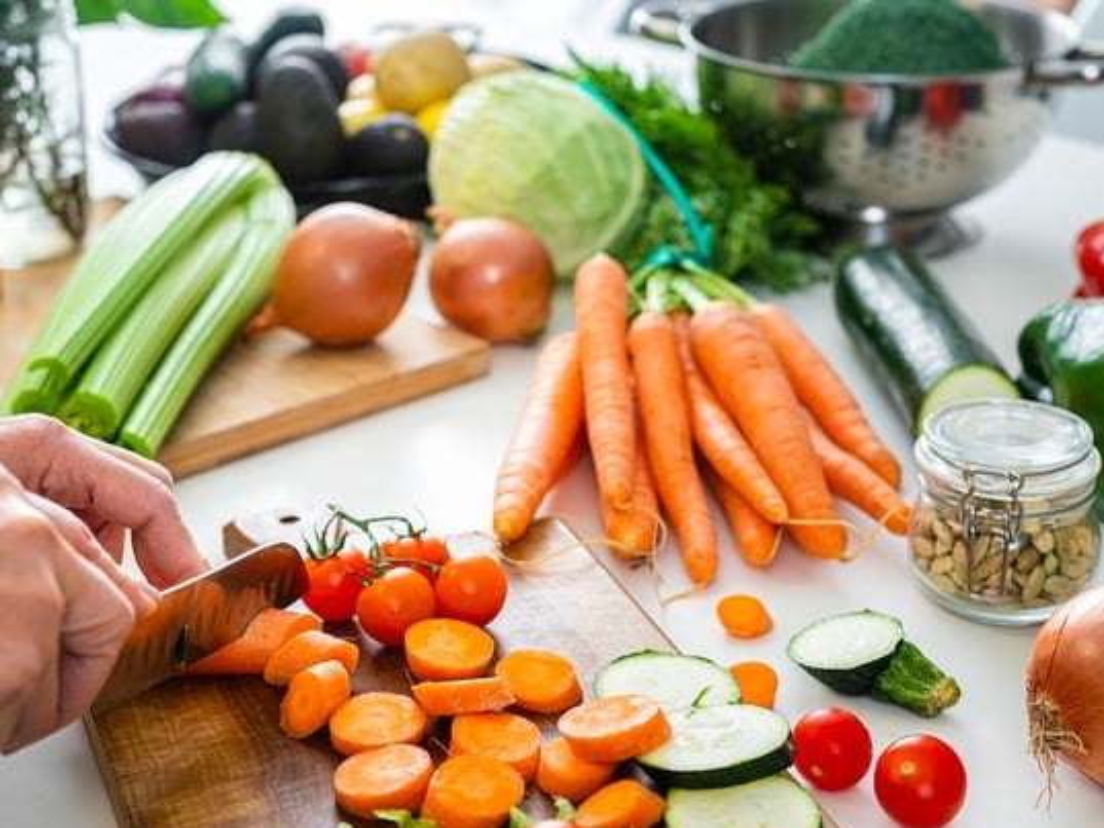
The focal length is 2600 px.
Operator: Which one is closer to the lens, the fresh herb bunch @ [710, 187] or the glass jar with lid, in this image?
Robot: The glass jar with lid
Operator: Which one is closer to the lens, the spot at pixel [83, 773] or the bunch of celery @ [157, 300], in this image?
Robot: The spot at pixel [83, 773]
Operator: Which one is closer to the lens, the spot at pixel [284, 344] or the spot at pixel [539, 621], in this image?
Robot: The spot at pixel [539, 621]
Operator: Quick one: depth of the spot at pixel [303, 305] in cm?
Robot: 137 cm
